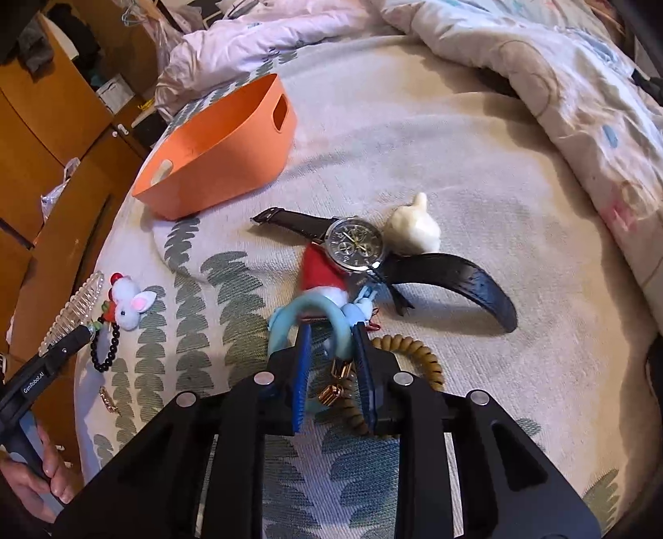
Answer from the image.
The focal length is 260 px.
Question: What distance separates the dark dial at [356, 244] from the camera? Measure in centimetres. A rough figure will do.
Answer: ~15 cm

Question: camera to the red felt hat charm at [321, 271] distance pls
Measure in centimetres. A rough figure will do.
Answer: ~15 cm

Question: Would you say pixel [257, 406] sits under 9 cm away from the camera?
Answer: Yes

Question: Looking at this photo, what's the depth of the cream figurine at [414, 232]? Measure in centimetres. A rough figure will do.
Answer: ~13 cm

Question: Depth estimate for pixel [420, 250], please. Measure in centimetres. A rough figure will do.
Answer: ~13 cm

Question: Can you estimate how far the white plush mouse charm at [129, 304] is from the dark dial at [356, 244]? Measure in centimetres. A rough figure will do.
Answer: ~23 cm

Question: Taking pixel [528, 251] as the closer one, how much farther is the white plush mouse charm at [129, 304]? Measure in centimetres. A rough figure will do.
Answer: ~8 cm

